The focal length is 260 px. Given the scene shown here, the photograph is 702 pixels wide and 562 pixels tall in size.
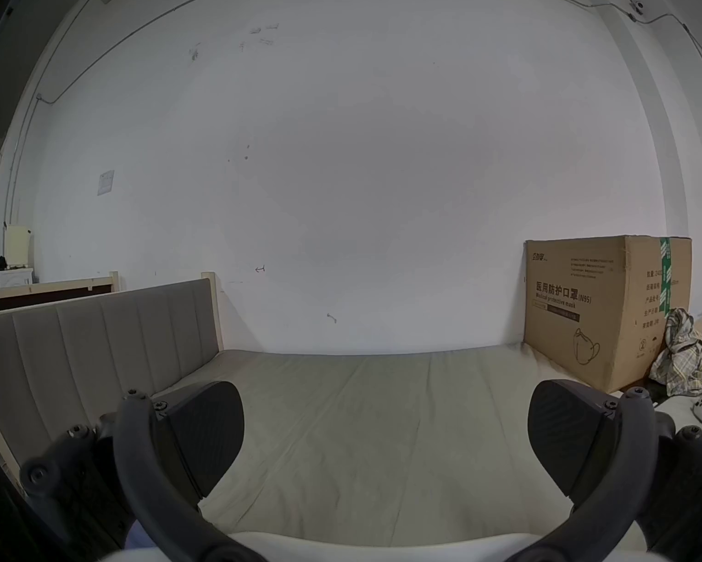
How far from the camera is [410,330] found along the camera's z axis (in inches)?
45.16

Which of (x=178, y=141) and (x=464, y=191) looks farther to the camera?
(x=178, y=141)

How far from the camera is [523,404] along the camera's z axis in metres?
0.599

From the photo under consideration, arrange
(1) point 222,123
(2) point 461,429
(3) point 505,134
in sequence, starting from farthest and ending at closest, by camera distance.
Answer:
1. (1) point 222,123
2. (3) point 505,134
3. (2) point 461,429

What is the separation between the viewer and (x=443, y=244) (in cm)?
109.0

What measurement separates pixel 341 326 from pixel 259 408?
554 mm

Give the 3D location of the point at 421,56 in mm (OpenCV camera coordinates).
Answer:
(333, -1174, 979)

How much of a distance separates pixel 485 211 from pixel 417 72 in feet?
2.625

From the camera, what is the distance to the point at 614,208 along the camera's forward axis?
0.927m

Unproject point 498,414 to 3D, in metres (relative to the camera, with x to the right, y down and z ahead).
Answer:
(0.392, 0.386, 0.590)

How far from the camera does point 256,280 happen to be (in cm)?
120.6

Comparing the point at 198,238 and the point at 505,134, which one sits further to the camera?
the point at 198,238

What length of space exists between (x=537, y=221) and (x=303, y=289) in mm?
1178

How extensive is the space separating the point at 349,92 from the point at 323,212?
2.052 ft

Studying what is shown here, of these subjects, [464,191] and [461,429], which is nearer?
[461,429]

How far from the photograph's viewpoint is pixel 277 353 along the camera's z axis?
120.7cm

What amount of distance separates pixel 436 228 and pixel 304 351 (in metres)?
0.838

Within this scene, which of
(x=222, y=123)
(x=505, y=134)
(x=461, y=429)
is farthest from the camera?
(x=222, y=123)

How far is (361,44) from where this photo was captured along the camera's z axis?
1.008 metres

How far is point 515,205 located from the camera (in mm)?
1024

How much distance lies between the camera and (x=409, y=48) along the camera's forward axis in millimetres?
980

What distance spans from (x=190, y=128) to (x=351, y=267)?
1.257 meters

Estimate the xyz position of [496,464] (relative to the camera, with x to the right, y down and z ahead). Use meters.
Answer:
(0.292, 0.407, 0.412)
